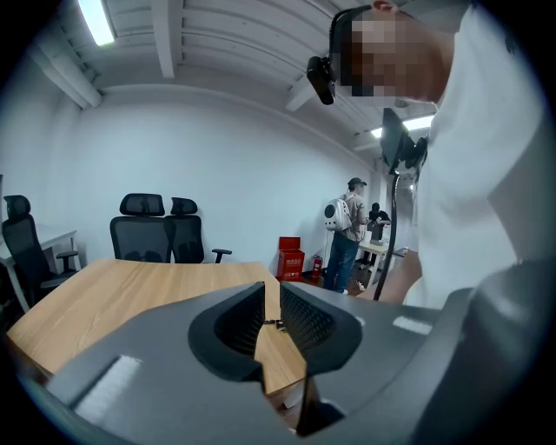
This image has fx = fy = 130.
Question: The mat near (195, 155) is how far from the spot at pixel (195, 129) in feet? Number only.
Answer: Not in the image

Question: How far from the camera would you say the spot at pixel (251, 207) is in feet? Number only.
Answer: 4.7

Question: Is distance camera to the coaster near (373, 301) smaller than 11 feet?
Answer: No coaster in view

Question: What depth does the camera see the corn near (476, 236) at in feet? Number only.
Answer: Can't see any corn

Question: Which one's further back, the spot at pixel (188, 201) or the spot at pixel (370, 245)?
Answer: spot at pixel (370, 245)

